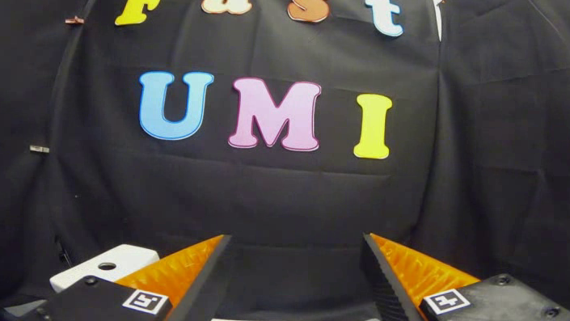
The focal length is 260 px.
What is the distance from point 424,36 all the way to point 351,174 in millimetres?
818

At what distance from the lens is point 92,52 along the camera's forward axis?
900mm

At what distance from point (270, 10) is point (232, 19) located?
6.76 inches

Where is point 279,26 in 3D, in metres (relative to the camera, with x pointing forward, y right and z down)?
(0.962, -0.032, -0.631)

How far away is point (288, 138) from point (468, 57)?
0.843 meters

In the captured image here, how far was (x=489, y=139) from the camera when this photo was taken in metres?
0.721

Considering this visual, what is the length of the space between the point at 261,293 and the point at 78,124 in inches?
44.35

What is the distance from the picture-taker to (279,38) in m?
0.961

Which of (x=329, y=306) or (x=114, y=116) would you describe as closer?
(x=114, y=116)

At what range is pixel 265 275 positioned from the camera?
0.963 m

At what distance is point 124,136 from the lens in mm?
910

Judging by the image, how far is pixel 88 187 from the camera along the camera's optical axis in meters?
0.910

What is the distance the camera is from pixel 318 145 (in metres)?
0.956

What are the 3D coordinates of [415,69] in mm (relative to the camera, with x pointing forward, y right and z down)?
(981, 566, -438)

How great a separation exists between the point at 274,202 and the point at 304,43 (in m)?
0.722

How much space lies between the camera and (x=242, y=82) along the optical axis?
946 mm

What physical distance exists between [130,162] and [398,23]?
1.342 metres

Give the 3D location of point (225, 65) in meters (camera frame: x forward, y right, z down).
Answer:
(0.946, -0.235, -0.413)

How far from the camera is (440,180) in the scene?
931mm
